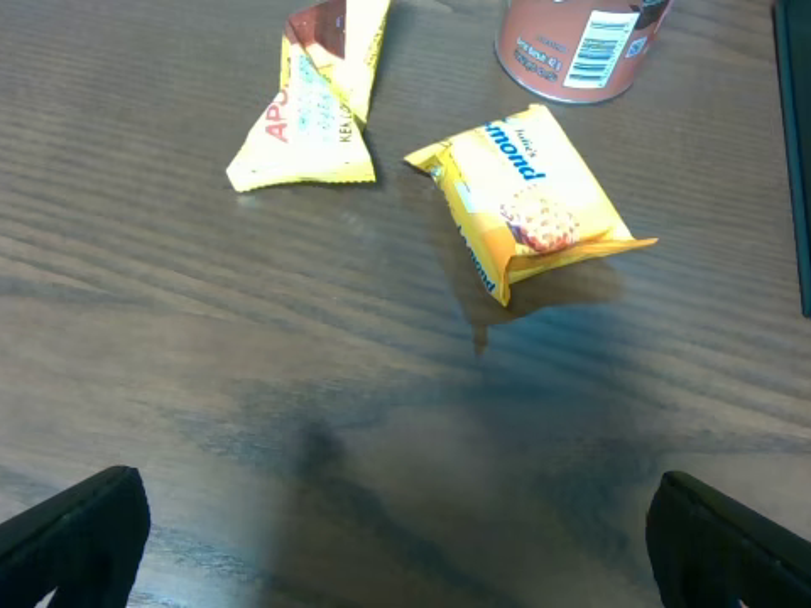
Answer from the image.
If this photo were printed and then turned round through a half circle, which side would the biscuit packet seen at x=529, y=200 be on, right or left? -> left
In the picture, is moving to the biscuit packet seen at x=529, y=200 from the centre a move towards or away from the left edge? -> away from
